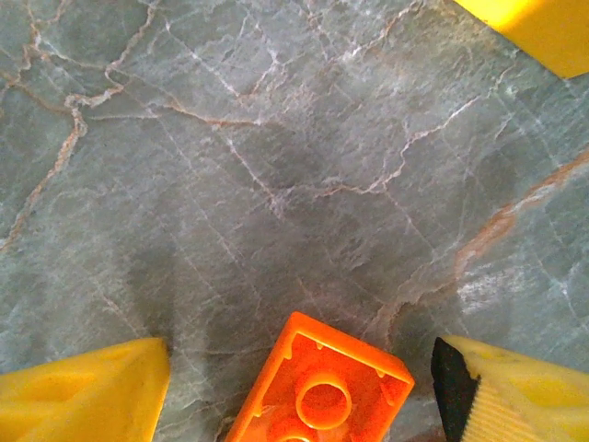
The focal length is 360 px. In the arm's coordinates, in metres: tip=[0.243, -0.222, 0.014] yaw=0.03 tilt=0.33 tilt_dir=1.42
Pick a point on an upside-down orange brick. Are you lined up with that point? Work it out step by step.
Upside-down orange brick: at (318, 387)
Spot straight below the gripper: (294, 355)
Gap right in the image: about 0.006 m
Gap up in the image: about -0.006 m
Image right, in the arm's axes = (cos(yaw), sin(yaw)) = (cos(0.03), sin(0.03)) = (1.000, 0.030)
Image up, in the arm's axes = (-sin(yaw), cos(yaw)) = (-0.030, 1.000)
Move = gap right * image right + gap up * image up = 0.006 * (1.000, 0.030) + (-0.006) * (-0.030, 1.000) = (0.006, -0.006) m
New position = tip + move = (0.243, -0.222) + (0.006, -0.006) = (0.249, -0.228) m
Length of the move = sqrt(0.006^2 + (-0.006)^2) = 0.008 m
Lined up (within 0.02 m)? 0.008 < 0.02, so yes
